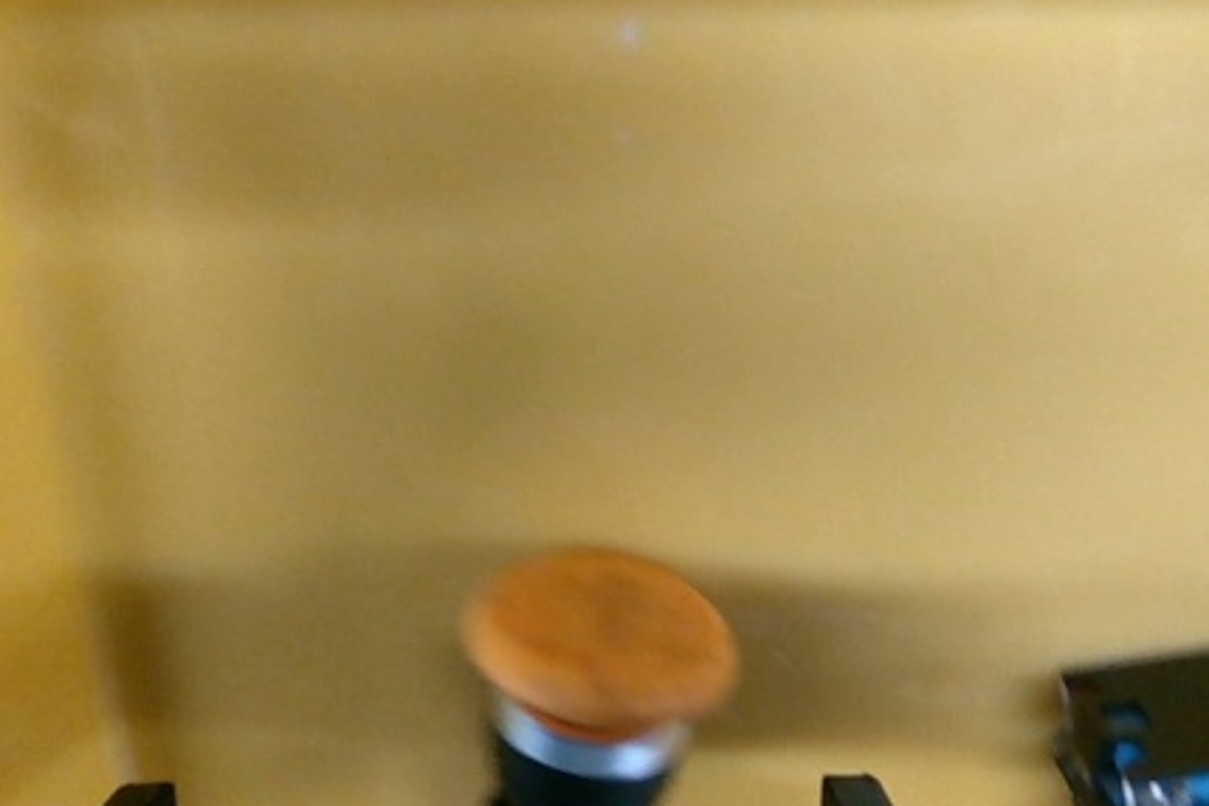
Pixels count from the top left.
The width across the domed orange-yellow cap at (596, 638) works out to 36 millimeters.
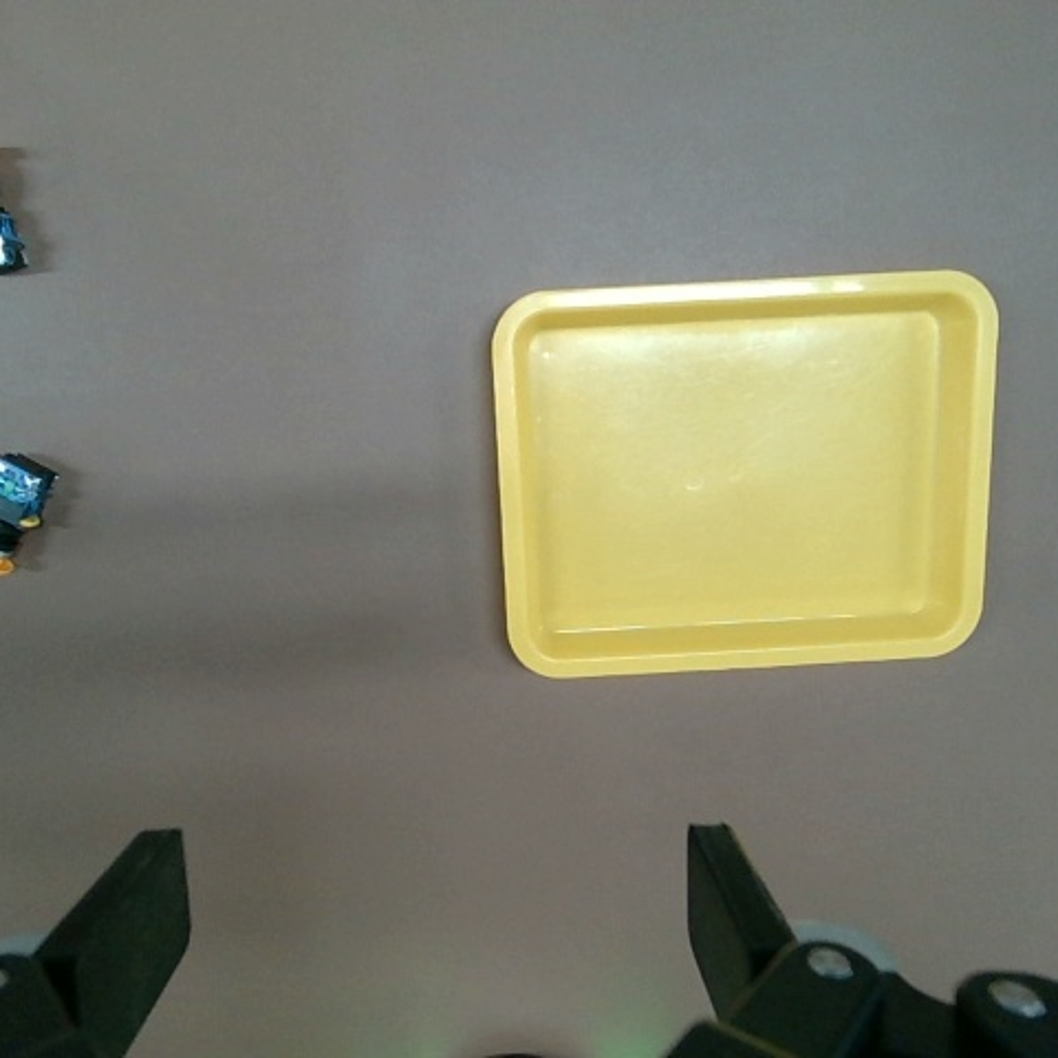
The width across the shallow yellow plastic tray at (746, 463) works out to 329 millimeters.
